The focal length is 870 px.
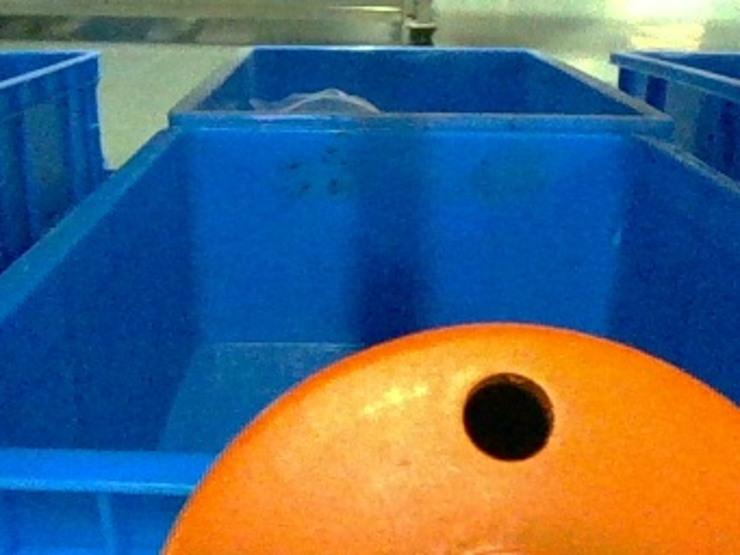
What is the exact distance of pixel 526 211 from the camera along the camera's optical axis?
602 millimetres

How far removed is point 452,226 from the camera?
60.3 centimetres

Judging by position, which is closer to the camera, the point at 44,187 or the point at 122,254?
the point at 122,254

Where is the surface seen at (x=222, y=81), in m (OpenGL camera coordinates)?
(-0.131, 0.173, -0.771)

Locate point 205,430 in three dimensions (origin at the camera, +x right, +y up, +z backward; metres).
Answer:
(-0.100, -0.093, -0.521)

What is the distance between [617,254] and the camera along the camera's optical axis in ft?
2.007

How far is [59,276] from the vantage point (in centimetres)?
31.9

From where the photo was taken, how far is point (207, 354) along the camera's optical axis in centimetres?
60.7

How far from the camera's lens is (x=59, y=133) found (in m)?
0.894

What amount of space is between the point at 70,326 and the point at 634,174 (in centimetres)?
39.4

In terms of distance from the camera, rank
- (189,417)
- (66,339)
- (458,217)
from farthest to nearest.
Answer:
(458,217) > (189,417) > (66,339)

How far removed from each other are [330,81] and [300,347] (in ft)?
1.658

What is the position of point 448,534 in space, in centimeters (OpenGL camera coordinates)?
(0.6, -2.0, -6.5)

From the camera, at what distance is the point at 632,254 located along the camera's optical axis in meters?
0.585

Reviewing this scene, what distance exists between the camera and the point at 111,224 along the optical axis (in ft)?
1.293

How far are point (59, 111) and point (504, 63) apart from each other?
507 millimetres

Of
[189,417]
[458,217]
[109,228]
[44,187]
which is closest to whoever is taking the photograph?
[109,228]

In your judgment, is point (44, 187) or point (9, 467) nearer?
point (9, 467)

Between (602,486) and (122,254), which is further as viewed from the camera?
(122,254)

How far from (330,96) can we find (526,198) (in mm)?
299

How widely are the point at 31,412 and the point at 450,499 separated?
0.255 m

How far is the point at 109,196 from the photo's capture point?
1.340 ft

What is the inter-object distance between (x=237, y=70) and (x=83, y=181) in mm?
241
